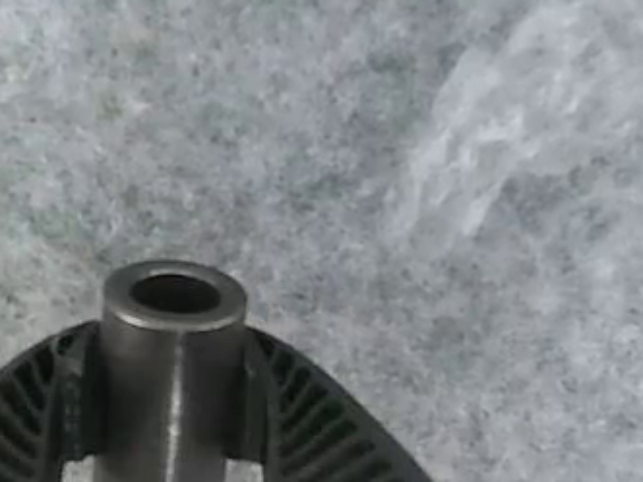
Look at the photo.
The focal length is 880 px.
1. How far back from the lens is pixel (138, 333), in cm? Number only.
10.8
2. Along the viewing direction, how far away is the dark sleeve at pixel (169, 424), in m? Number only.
0.112
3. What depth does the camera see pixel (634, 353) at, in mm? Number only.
143
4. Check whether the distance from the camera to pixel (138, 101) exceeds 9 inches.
No.
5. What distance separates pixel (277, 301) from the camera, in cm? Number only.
13.6
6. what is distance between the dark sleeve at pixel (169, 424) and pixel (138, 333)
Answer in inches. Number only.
0.5
